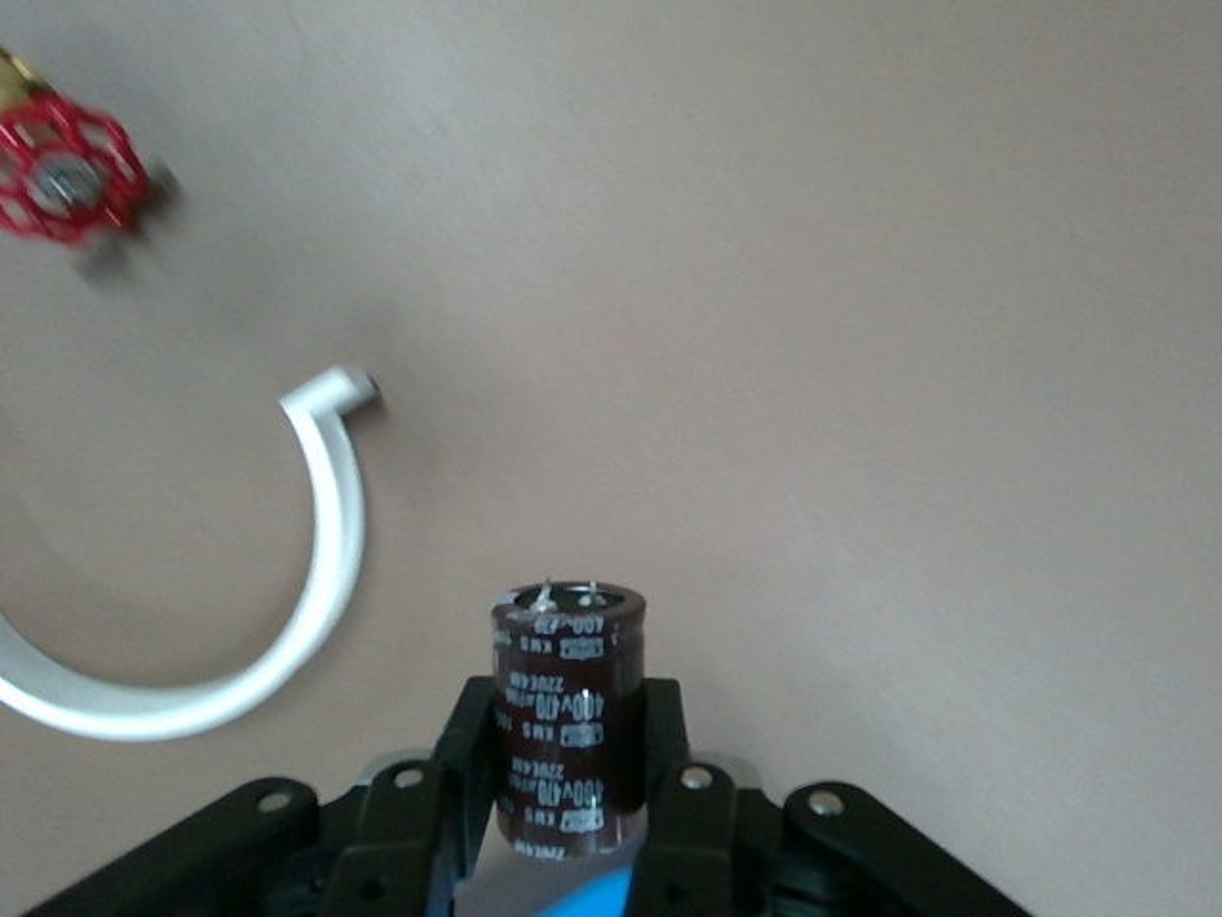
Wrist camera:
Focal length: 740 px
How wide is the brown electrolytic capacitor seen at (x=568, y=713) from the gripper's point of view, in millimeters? 28
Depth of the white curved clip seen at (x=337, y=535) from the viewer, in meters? 0.262
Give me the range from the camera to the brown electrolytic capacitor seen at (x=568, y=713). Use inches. 5.2
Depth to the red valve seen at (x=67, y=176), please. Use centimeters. 24.2
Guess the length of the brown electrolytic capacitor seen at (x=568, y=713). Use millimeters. 50
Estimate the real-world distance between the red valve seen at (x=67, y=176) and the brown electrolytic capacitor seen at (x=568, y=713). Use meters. 0.247
